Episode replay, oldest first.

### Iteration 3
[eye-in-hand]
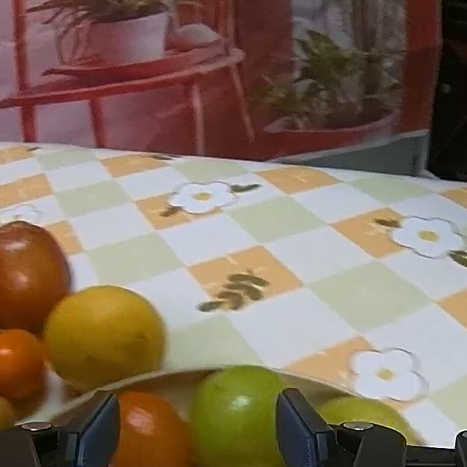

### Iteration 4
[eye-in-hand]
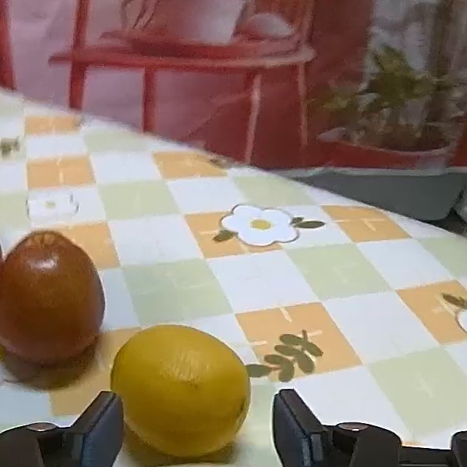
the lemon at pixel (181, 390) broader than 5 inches nope
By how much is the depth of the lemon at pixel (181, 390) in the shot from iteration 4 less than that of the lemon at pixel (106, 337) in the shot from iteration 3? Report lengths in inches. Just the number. 1.4
